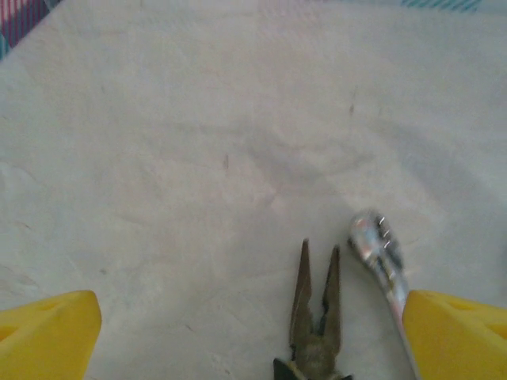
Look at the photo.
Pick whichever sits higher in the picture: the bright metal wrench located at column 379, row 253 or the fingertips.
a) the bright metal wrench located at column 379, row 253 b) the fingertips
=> a
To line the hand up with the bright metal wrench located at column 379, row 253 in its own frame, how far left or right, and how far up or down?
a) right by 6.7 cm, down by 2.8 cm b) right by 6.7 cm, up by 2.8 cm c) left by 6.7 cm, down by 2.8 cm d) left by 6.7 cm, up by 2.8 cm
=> a
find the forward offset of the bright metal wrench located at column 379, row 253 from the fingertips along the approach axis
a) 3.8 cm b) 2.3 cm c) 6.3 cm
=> c
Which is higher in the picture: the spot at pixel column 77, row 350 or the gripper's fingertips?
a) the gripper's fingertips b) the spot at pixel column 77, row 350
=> a
